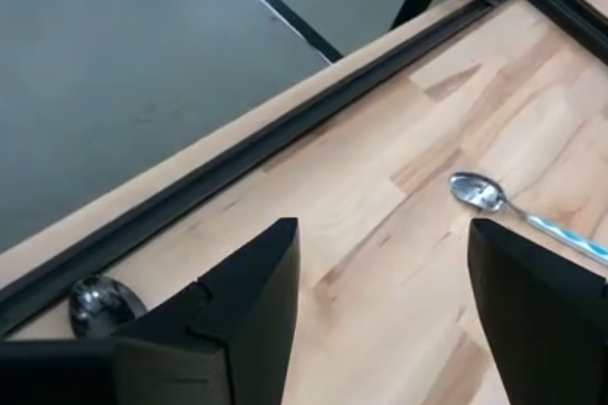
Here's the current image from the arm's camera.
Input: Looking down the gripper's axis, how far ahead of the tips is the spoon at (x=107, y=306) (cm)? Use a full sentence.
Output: The approach depth from the fingertips to the spoon at (x=107, y=306) is about 13.8 centimeters.
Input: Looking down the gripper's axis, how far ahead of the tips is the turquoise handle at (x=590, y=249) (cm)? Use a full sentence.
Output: The approach depth from the fingertips to the turquoise handle at (x=590, y=249) is about 30.5 centimeters.
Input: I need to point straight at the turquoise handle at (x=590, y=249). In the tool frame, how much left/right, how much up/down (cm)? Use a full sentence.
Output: Aligning the claw with the turquoise handle at (x=590, y=249) in the gripper's frame takes 21.9 centimeters to the right and 18.3 centimeters down.
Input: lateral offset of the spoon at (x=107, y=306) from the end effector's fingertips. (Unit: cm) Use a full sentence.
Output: Centering the tool tip on the spoon at (x=107, y=306) calls for a sideways translation of 14.0 centimeters to the left.
